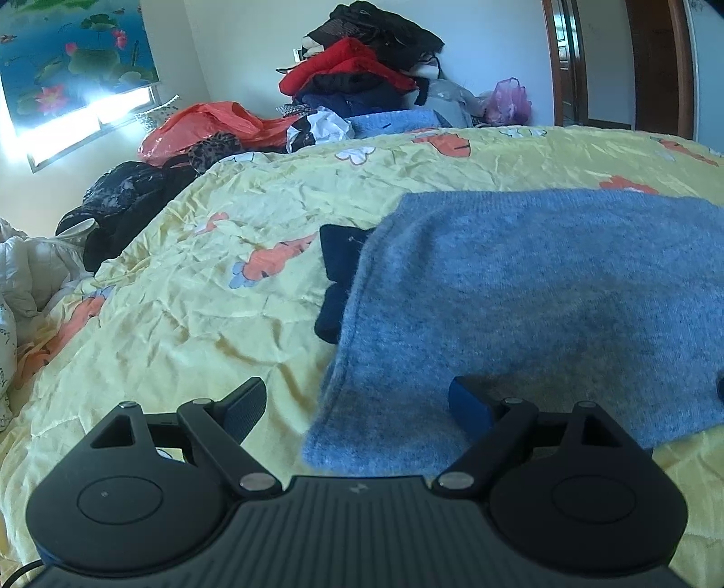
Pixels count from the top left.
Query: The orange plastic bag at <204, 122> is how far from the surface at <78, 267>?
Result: Around 57 centimeters
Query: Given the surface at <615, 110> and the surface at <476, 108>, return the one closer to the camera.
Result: The surface at <476, 108>
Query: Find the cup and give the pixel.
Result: Not in view
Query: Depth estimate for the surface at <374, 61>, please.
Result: Around 141 centimeters
